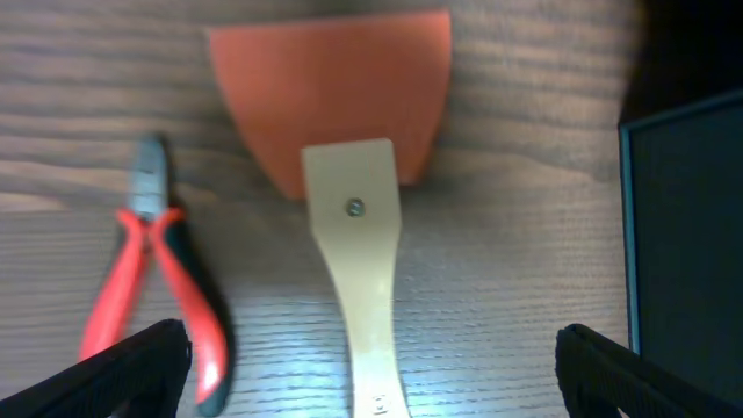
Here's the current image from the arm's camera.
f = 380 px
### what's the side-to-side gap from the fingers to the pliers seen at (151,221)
Left by 3.3 inches.

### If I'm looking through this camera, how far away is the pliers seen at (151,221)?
5.6 inches.

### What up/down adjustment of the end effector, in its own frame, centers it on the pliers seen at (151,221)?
Up by 0.2 inches.

